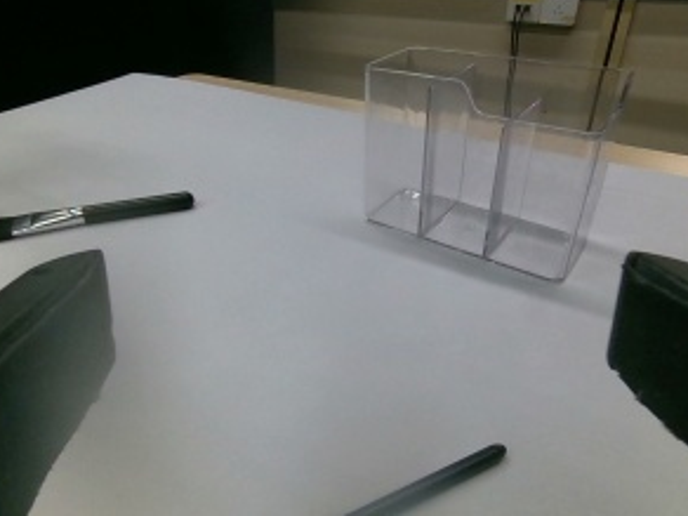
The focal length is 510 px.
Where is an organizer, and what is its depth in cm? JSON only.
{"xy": [488, 126], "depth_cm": 25.5}
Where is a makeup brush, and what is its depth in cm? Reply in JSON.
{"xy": [3, 227], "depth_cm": 33.2}
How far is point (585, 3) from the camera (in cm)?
126.7
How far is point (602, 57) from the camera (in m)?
1.304
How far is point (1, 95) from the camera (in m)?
0.896
